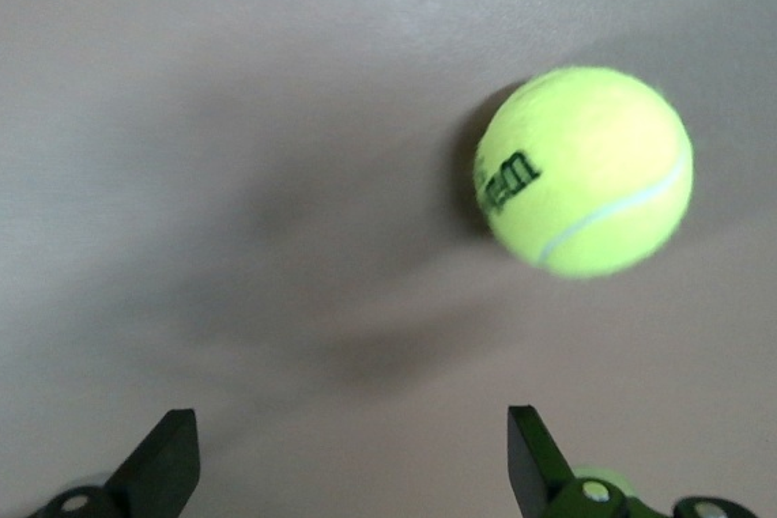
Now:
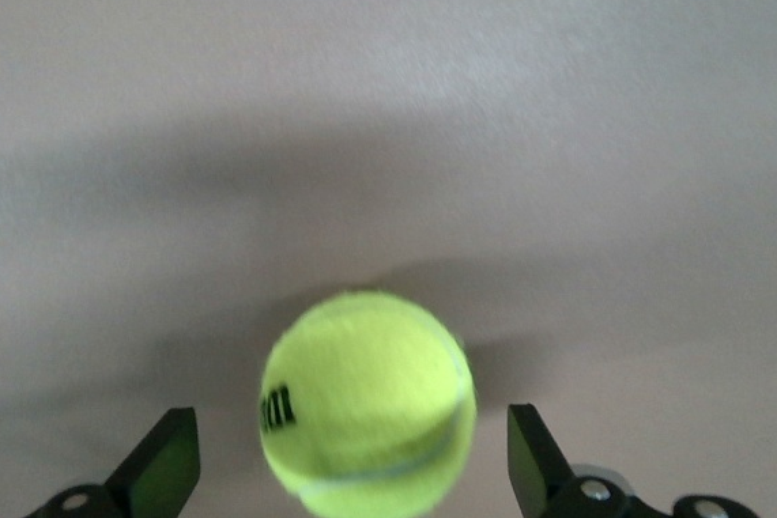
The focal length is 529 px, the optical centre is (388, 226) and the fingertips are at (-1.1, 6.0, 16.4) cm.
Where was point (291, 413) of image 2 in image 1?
[535, 170]
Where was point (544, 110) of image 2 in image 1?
out of view
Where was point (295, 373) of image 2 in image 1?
[531, 135]
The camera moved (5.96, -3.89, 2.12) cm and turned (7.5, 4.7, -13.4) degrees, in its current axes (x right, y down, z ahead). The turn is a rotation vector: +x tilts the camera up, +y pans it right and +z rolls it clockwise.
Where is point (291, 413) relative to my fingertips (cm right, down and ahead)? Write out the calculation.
Same point in image 1: (535, 170)
Lens distortion: small
Corrected for the turn = (535, 170) rotated by (-7.5, -4.7, 13.4) degrees = (490, 269)
Shift in x = 490 − 291 = 199 px
Pixels from centre = 490 − 388 = 102 px
Depth = (focal length × move right − pixels from centre × move ahead) ÷ shift = (529 × 5.96 − 102 × 2.12) ÷ 199 = (3152.84 − 216.24) ÷ 199 = 2936.6 ÷ 199 = 14.8 cm
Right of the camera = (x − centre x) × depth ÷ focal length = (291 − 388) × 14.8 ÷ 529 = -2.7 cm
Down from the camera = (y − centre y) × depth ÷ focal length = (413 − 226) × 14.8 ÷ 529 = 5.2 cm
Offset = (right, down, depth) − fingertips = (-2.7, 5.2, 14.8) − (-1.1, 6.0, 16.4) = (-1.6, -0.8, -1.6) cm
Between the fingers? yes
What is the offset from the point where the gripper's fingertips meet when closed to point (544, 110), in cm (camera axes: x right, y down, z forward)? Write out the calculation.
Same point in image 1: out of view, so can't triangulate
Estimated depth ≈ 17.9 cm
Right of the camera = (x − centre x) × depth ÷ focal length = (544 − 388) × 17.9 ÷ 529 = 5.3 cm
Down from the camera = (y − centre y) × depth ÷ focal length = (110 − 226) × 17.9 ÷ 529 = -3.9 cm
Offset = (right, down, depth) − fingertips = (5.3, -3.9, 17.9) − (-1.1, 6.0, 16.4) = (6.4, -9.9, 1.5) cm
Between the fingers? no
